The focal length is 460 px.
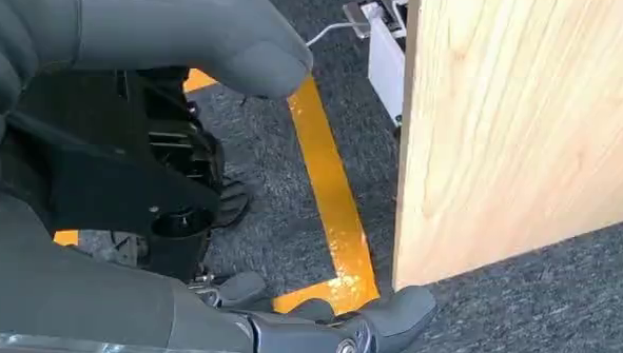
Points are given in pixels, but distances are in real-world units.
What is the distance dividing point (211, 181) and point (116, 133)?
0.093 m

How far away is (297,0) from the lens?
3.523ft

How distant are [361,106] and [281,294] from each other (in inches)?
15.63

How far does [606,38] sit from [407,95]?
143 mm

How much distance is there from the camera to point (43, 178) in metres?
0.256

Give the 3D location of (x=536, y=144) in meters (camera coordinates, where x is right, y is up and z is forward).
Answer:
(0.206, 0.029, 0.415)

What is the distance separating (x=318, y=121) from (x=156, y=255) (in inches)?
21.23

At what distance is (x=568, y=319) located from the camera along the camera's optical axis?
2.176ft

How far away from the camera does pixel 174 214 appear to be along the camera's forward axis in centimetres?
37.9

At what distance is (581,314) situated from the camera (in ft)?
2.180

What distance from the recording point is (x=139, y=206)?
32.7cm

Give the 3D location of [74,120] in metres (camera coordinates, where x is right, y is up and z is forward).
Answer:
(-0.136, 0.032, 0.261)

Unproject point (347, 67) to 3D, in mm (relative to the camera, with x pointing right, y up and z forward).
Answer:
(75, 227, 956)

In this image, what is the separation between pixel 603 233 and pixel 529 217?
0.783 ft

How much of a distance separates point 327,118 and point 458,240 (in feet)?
1.329

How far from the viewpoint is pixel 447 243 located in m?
0.573

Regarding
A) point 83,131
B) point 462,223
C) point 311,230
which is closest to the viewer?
point 83,131

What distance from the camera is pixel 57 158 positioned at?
256 millimetres

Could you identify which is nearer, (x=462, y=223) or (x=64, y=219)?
(x=64, y=219)

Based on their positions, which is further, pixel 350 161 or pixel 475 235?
pixel 350 161

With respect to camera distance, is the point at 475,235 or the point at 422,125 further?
the point at 475,235

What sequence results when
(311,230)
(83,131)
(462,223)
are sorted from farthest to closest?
1. (311,230)
2. (462,223)
3. (83,131)

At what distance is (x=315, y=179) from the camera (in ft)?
2.727
